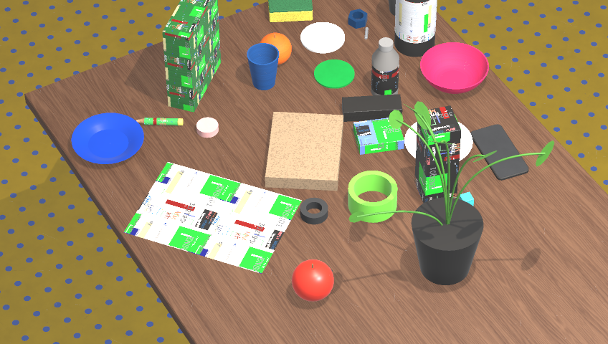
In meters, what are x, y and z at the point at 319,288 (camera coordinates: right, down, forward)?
(0.029, 0.221, 3.767)

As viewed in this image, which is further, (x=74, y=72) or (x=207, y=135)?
(x=74, y=72)

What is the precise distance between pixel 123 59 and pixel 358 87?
20.22 inches

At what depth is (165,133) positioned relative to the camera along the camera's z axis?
413.6 cm

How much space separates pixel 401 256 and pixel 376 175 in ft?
0.618

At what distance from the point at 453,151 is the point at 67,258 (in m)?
1.331

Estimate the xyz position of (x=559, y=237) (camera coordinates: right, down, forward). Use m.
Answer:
(0.505, 0.130, 3.925)

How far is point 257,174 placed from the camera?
405.2cm

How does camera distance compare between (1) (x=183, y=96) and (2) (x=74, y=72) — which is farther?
(2) (x=74, y=72)

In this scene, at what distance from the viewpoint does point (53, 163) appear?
5.089 metres

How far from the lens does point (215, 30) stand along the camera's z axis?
4191mm

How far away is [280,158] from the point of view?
13.253 ft

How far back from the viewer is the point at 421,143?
3912 mm

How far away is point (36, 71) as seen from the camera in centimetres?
533.0

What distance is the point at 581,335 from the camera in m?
3.752

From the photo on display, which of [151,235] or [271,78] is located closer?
[151,235]

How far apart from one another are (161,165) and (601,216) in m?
0.898
